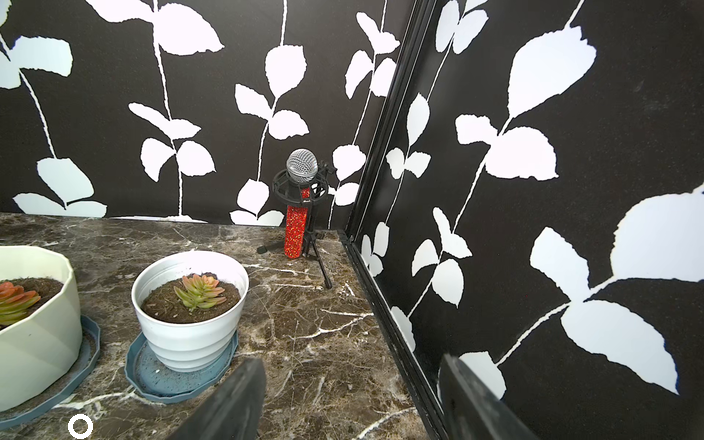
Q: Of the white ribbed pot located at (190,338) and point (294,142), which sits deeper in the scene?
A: Point (294,142)
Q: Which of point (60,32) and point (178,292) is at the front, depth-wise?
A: Point (178,292)
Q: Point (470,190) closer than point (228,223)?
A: Yes
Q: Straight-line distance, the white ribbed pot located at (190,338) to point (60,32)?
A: About 50.8 centimetres
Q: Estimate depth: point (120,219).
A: About 54.0 centimetres
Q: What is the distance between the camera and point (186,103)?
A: About 49.7 centimetres
